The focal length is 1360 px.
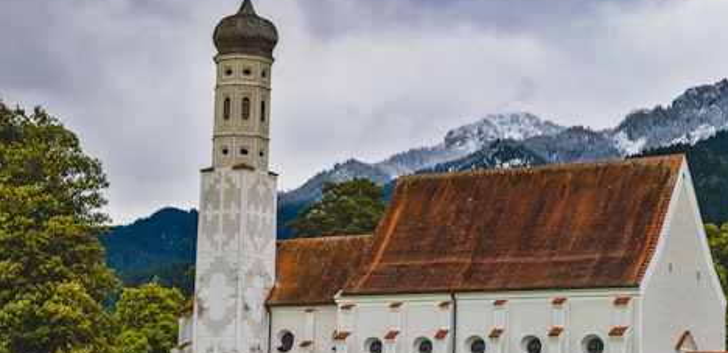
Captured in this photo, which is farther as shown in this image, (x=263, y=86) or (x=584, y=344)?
(x=263, y=86)

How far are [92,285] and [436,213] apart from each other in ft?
54.2

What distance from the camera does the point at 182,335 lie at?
72.6 m

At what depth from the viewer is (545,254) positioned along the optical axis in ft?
200

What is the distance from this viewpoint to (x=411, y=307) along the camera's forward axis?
6380 cm

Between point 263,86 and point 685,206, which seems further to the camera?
point 263,86

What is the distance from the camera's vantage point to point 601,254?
194 feet

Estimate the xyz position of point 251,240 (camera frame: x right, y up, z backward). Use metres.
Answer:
(-5.69, -3.27, -70.30)

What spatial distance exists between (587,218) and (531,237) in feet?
9.08

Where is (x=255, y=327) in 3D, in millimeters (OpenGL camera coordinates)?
(-5442, -7649, -69648)

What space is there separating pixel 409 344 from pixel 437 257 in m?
4.35

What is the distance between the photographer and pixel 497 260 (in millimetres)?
62336

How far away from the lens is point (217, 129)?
72326mm

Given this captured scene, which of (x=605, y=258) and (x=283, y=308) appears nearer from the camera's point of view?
(x=605, y=258)

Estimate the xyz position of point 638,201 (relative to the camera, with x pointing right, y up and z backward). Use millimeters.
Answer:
(12315, -1091, -60539)

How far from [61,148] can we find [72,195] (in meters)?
2.27

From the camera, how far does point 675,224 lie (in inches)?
2374

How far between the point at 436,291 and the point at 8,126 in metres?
21.5

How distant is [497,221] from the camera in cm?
6449

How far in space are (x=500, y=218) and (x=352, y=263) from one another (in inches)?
363

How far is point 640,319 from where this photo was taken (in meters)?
56.5
